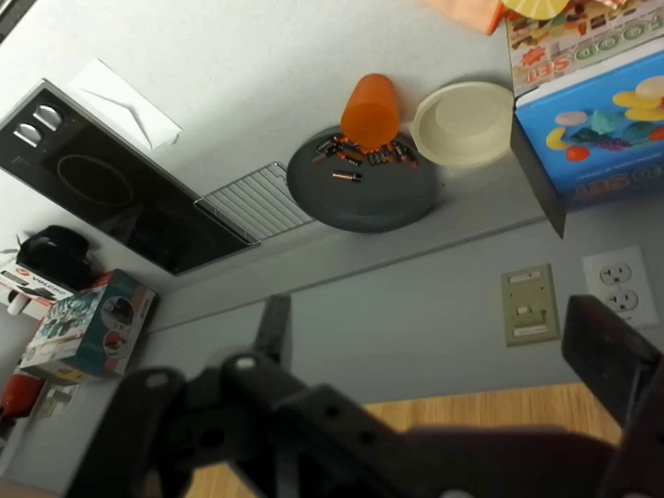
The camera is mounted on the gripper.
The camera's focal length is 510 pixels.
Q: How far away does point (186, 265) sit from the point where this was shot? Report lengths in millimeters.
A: 1230 millimeters
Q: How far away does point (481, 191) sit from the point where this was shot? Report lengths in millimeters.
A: 845 millimeters
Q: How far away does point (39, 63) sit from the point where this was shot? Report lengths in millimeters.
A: 786 millimeters
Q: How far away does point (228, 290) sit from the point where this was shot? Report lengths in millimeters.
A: 1164 millimeters
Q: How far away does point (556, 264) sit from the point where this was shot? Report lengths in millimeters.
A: 693 millimeters
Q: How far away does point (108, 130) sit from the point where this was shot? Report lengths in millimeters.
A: 884 millimeters
